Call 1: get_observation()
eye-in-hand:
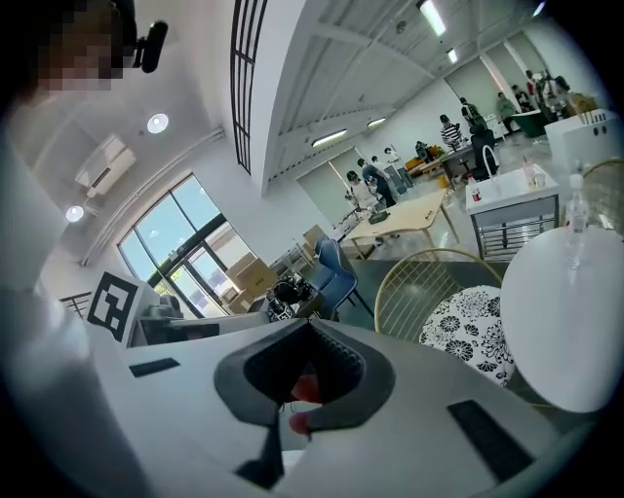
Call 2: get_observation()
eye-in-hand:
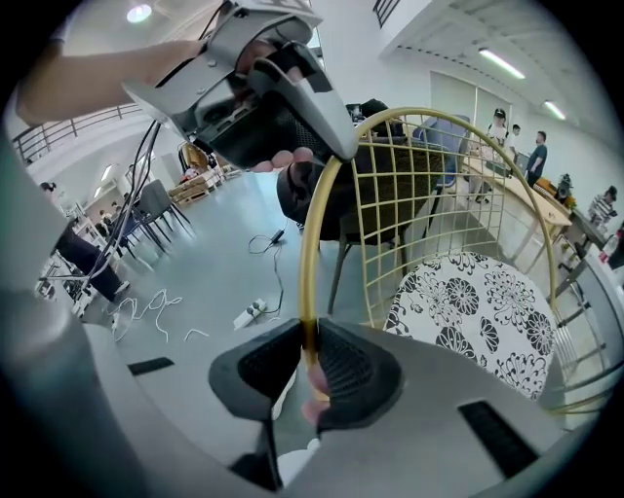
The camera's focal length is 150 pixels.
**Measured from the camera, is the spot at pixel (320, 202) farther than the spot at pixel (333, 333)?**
Yes

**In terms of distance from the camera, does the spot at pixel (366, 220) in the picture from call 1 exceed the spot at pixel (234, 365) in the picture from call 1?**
Yes

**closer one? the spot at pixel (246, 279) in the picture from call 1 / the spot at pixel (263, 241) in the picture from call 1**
I'd say the spot at pixel (246, 279) in the picture from call 1.

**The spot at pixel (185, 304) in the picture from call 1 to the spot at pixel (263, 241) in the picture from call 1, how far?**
Roughly 2.99m.

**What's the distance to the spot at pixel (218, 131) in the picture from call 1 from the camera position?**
Around 3.03m.

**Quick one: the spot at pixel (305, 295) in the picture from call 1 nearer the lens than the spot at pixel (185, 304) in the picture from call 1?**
Yes

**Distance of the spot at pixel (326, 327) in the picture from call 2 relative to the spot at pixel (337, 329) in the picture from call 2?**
The distance is about 0.01m.

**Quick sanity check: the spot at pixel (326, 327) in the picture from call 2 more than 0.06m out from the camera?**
Yes

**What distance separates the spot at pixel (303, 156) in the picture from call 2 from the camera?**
Estimated at 0.12m.

